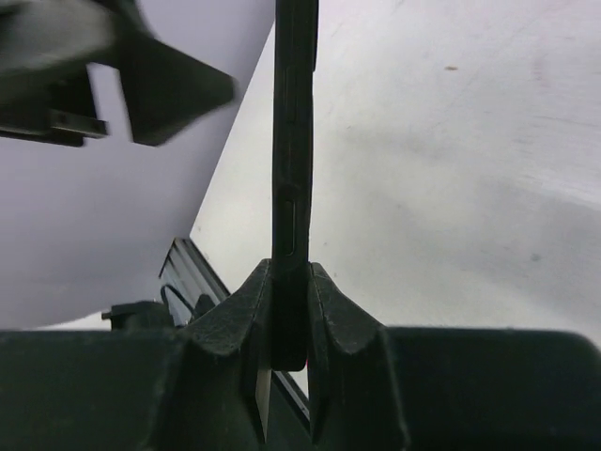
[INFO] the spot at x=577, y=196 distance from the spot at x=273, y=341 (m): 0.225
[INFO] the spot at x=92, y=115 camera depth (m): 0.217
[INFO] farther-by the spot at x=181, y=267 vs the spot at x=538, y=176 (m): 0.426
